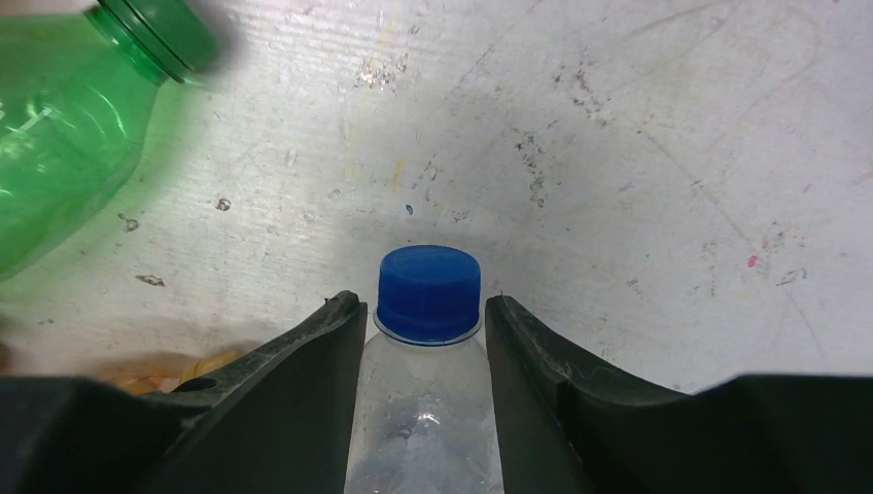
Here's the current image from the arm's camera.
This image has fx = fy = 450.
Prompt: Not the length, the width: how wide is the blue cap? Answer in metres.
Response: 0.031 m

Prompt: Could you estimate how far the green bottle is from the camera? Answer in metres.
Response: 0.121 m

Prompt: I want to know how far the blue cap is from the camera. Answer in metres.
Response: 0.129 m

